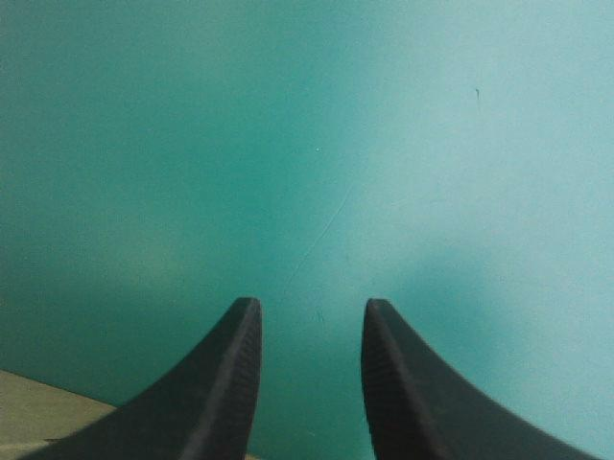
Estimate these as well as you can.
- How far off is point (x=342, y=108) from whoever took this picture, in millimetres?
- roughly 288 mm
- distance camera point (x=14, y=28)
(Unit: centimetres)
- roughly 36.7 cm
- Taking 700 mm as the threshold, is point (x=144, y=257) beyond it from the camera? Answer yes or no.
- no
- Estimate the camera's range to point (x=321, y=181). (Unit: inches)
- roughly 11.3 in
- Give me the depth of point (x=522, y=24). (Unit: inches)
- roughly 10.4 in
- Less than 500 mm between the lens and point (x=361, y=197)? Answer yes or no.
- yes
